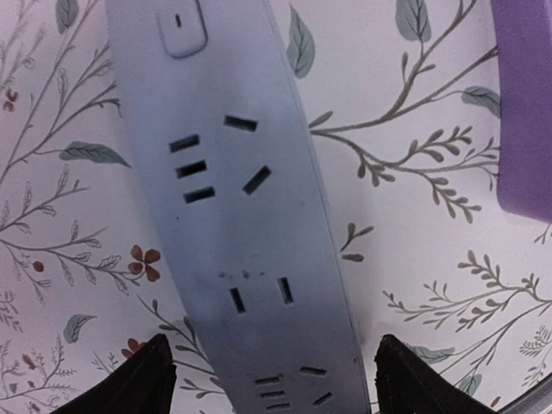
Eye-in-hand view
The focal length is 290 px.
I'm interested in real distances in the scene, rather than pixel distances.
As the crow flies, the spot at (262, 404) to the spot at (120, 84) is 100 mm.
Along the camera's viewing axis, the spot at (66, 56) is 90 mm out.
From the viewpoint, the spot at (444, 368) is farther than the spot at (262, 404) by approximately 27 mm.
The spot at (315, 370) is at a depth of 73 mm.
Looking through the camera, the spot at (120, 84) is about 64 mm away.
